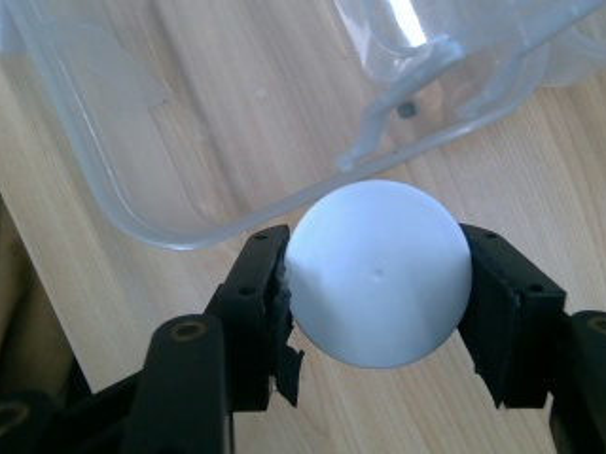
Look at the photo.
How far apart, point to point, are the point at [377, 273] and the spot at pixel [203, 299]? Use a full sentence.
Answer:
Going straight from the point at [377, 273] to the spot at pixel [203, 299] covers 194 millimeters.
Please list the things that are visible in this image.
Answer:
Black gripper, round white object, clear plastic containers, wood-grain surface
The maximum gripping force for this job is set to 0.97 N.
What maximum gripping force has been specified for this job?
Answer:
0.97 N
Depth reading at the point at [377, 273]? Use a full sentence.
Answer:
The depth of the point at [377, 273] is 83 millimeters.
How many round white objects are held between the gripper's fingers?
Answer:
There is one round white object held between the fingers.
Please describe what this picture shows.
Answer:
A black robotic gripper holds a round white object above a light wood-grain surface, with clear plastic containers nearby.
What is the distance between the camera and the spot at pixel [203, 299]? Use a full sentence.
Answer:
The camera sees the spot at pixel [203, 299] at a depth of 258 millimeters.
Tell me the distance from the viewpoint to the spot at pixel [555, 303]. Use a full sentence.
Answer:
From the lens, the spot at pixel [555, 303] is about 65 millimeters away.
